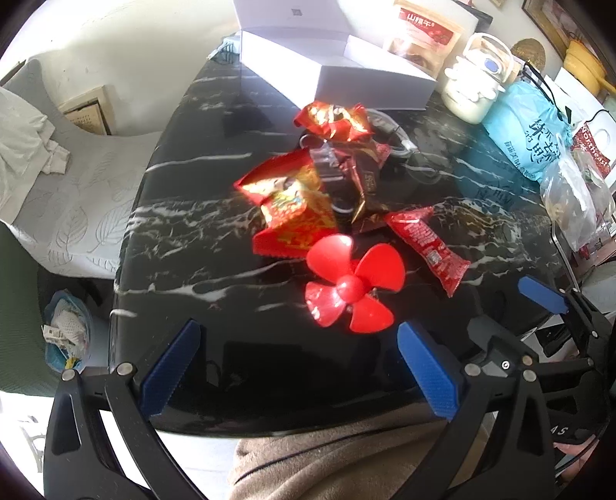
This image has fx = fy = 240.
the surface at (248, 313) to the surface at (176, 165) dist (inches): 5.1
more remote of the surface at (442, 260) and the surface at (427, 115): surface at (427, 115)
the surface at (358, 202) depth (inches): 5.9
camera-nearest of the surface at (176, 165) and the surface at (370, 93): surface at (176, 165)
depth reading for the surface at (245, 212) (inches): 5.9
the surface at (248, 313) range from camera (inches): 4.8
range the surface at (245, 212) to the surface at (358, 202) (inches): 2.9
